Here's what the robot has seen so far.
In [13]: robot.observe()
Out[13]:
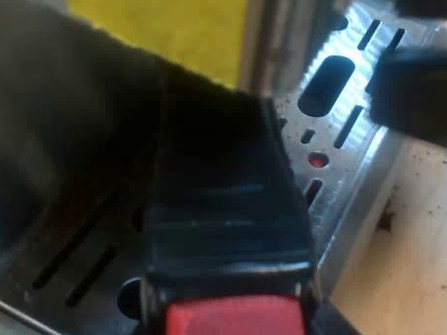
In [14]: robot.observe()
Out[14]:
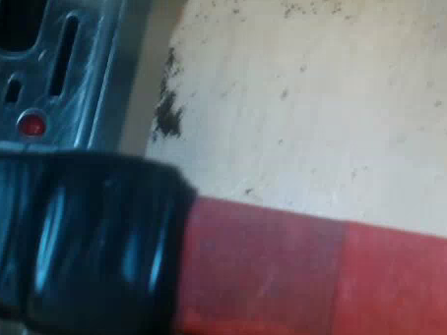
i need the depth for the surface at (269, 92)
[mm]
305 millimetres

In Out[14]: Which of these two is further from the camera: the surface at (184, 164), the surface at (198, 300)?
The surface at (184, 164)

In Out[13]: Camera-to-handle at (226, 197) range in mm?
101 millimetres

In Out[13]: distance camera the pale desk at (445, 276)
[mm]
331 millimetres

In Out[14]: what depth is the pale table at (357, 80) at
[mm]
307 millimetres

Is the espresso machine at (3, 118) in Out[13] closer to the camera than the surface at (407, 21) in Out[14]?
Yes

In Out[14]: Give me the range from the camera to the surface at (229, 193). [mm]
289 millimetres

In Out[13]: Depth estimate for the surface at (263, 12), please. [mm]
65 millimetres

